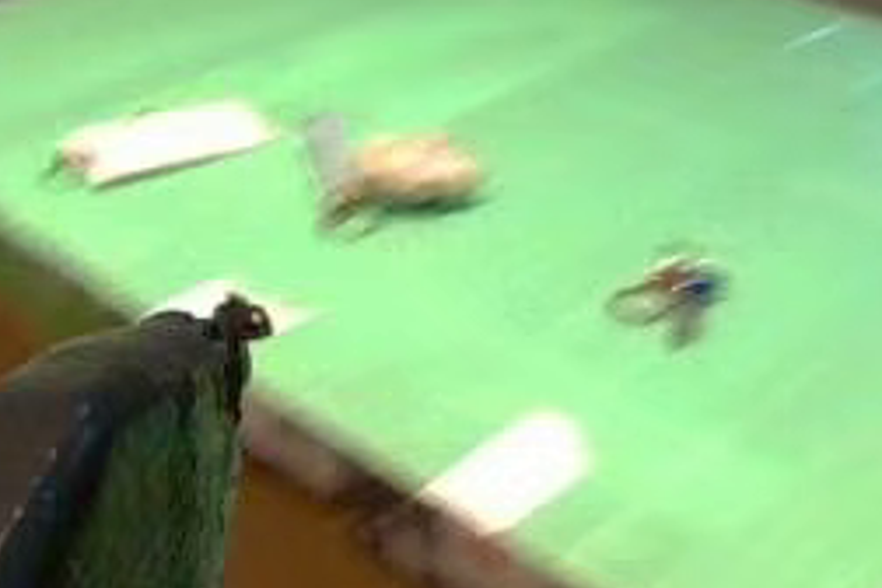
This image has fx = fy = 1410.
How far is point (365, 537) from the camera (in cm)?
47.2
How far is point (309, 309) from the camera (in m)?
0.526
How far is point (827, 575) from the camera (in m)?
0.411
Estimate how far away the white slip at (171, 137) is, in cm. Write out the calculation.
Real span ≈ 9.5 cm
Opposite edges: (58, 166), (262, 115)
Apparent span = √((262 - 58)² + (166 - 115)²) = 210 px
Depth = focal length × real span / apparent span = 1410 × 9.5 / 210 = 63.8 cm
